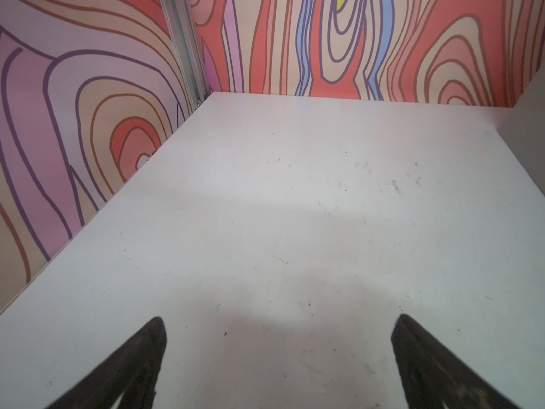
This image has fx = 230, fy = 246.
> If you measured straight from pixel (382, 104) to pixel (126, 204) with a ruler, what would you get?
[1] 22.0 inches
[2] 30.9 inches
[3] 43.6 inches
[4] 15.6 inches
[4] 15.6 inches
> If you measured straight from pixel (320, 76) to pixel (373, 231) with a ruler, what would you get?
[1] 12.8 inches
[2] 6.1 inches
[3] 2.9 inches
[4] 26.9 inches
[1] 12.8 inches
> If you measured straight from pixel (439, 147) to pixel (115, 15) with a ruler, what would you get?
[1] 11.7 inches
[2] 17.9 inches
[2] 17.9 inches
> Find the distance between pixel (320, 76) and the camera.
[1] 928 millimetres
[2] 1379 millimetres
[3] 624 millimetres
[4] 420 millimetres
[4] 420 millimetres
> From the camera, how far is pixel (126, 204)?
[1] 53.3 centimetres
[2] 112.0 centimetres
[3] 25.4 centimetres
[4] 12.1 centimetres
[3] 25.4 centimetres
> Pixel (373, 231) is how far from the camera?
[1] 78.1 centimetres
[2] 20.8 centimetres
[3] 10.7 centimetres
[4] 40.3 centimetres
[2] 20.8 centimetres
